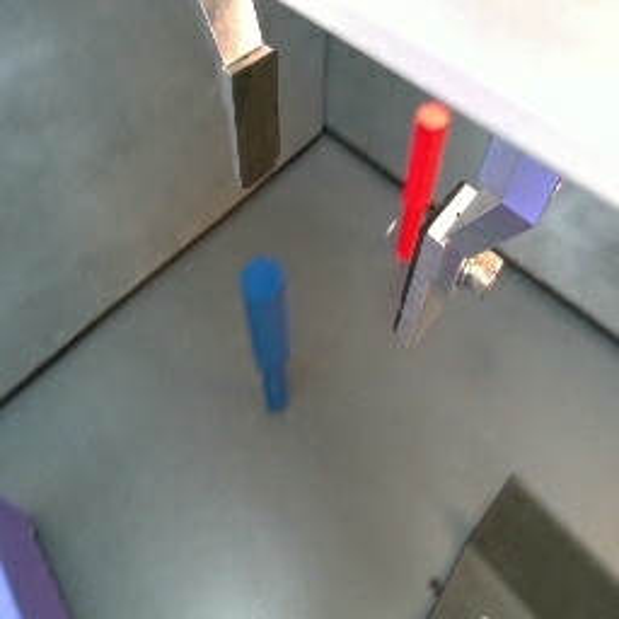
how far is the surface at (361, 552) from the surface at (511, 88) in real life
(Unit: millimetres) Digits only.

211

The surface at (257, 429) vs the surface at (361, 552): is the first one farther from the camera?

yes

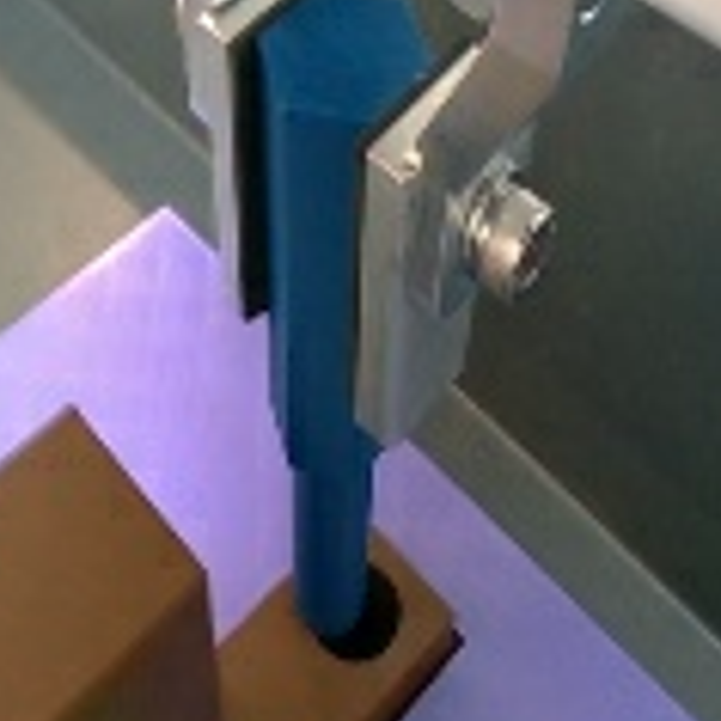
how far is the surface at (64, 3) from the surface at (363, 82) in real life
(Unit: millimetres) Digits only.

334

The surface at (479, 131) vs the surface at (284, 546): is the first one farther from the camera?

no

